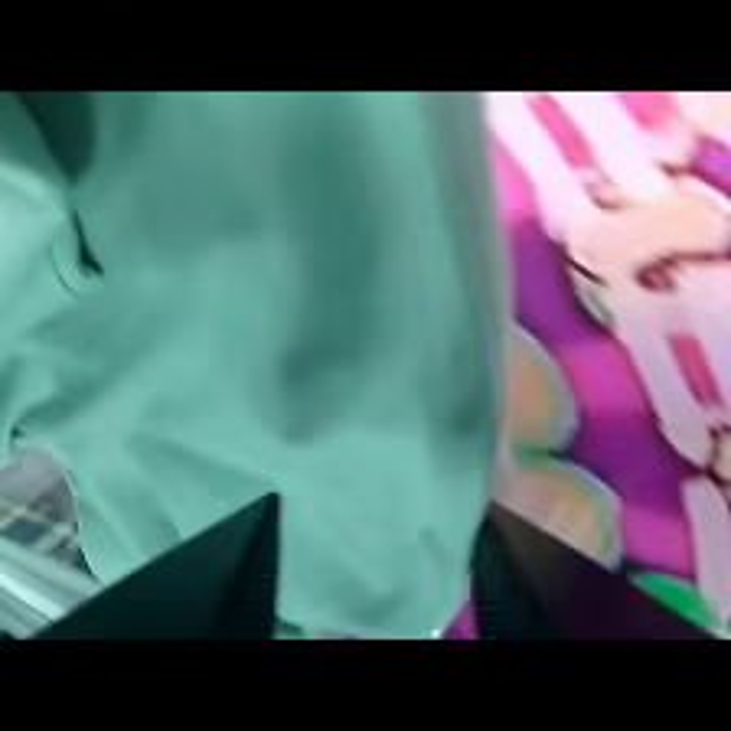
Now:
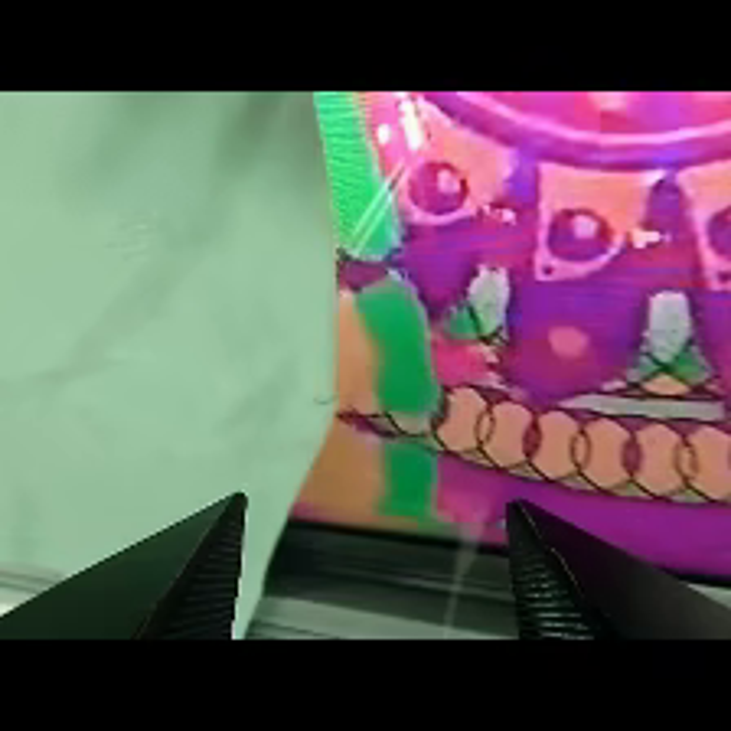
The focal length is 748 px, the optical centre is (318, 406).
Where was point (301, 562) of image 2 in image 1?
out of view
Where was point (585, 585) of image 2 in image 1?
on the gripper
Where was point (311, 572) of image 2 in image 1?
out of view
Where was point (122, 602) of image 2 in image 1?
on the gripper
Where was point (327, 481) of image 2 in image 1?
out of view
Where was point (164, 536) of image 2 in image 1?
on the gripper
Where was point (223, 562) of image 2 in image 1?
on the gripper
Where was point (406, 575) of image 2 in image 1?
out of view
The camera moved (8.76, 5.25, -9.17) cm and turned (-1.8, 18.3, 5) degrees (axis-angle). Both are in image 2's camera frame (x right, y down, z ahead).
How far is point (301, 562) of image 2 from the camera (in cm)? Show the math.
Same point in image 1: out of view, so can't triangulate
Estimated depth ≈ 34.7 cm
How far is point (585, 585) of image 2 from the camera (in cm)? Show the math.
Same point in image 1: it moves with the camera, so can't triangulate
Estimated depth ≈ 12.2 cm
